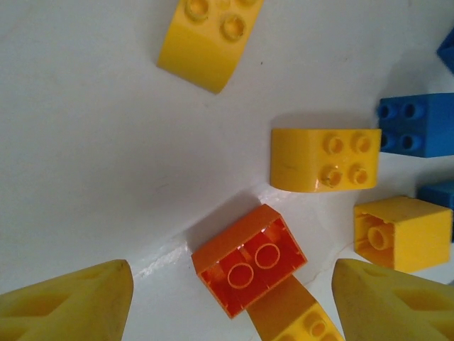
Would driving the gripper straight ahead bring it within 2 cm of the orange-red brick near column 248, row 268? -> No.
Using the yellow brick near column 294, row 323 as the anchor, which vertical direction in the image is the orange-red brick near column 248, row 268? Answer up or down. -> Up.
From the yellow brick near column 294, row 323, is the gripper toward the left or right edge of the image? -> Left.
